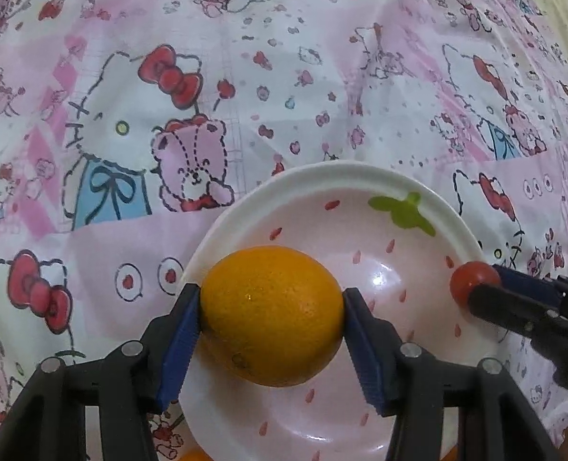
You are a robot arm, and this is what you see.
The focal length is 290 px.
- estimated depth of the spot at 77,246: 0.13 meters.
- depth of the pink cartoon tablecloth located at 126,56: 0.16 meters.
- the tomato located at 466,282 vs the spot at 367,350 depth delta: 0.06 meters.
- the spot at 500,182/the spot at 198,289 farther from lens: The spot at 500,182.
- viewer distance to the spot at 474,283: 0.13 meters.
